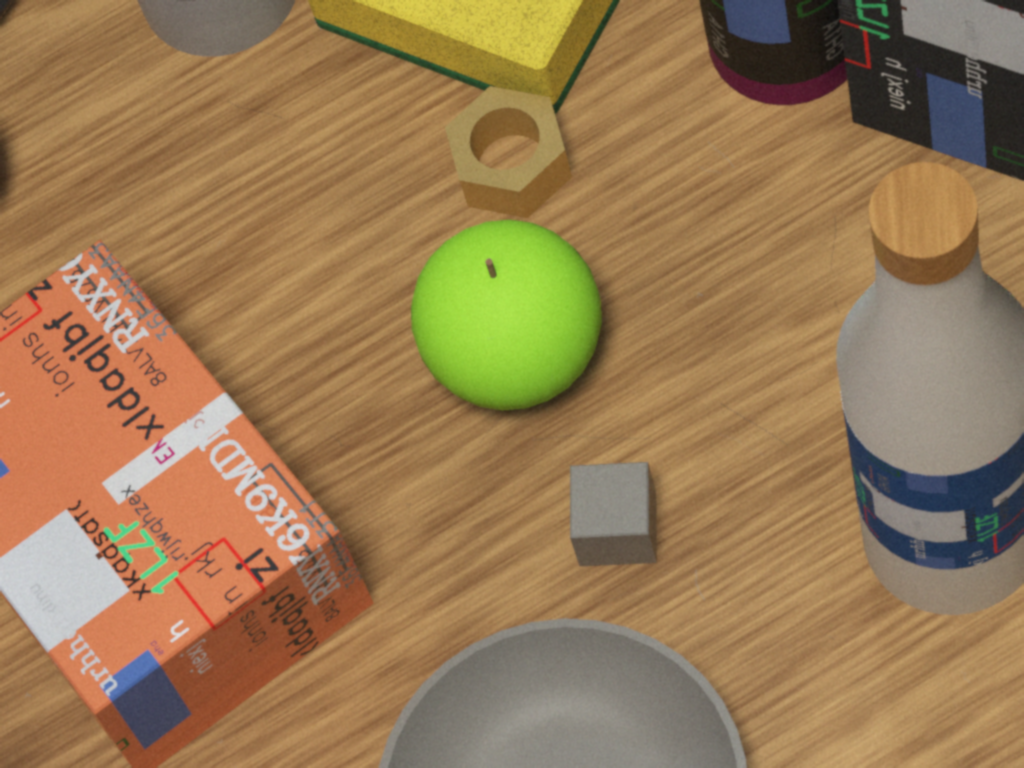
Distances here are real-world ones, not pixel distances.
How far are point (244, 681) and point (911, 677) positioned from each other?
22.1cm

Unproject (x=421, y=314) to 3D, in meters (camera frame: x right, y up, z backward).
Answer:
(-0.030, 0.023, -1.241)

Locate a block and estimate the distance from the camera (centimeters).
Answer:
[613, 514], 122.3 centimeters

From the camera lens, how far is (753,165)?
130.1 centimetres

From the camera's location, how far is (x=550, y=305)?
4.030ft

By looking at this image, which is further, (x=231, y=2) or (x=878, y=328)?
(x=231, y=2)

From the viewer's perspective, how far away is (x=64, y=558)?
120.2cm

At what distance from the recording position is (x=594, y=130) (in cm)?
131.6

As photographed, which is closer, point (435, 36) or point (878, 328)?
point (878, 328)

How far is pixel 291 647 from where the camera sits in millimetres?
1234

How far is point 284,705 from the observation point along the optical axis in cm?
124.0

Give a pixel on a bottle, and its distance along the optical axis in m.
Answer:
(935, 401), 1.083 m

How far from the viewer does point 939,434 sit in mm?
1092

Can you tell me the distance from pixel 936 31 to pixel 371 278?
223 mm

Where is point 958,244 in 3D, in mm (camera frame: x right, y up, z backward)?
(123, 38, -1019)

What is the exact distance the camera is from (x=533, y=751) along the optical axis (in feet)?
3.989

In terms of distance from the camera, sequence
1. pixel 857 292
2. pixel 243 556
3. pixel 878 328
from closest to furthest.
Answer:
pixel 878 328 → pixel 243 556 → pixel 857 292

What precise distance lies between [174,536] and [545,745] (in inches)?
5.52

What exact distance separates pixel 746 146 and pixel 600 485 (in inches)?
5.91
